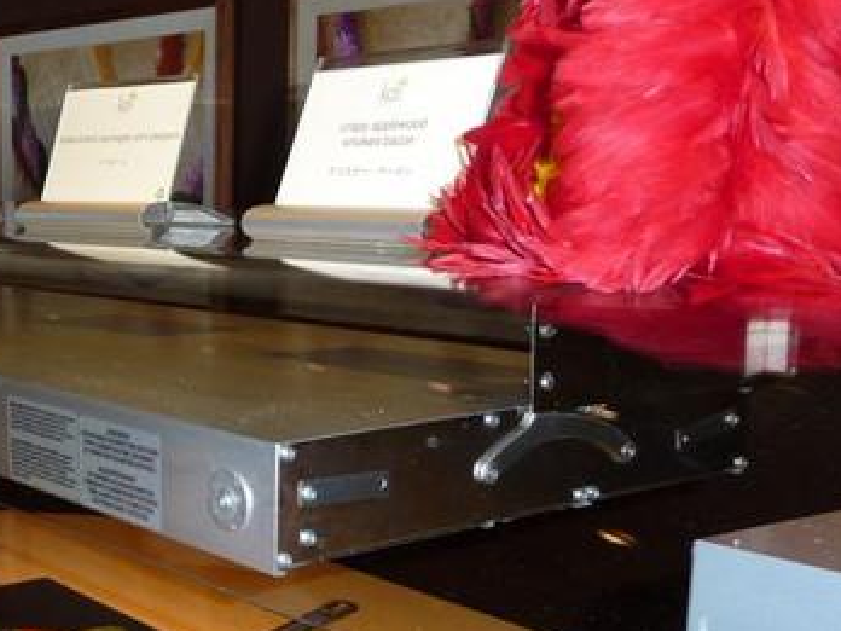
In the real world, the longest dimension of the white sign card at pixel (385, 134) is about 0.19m.
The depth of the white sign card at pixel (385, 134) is 1.51m.
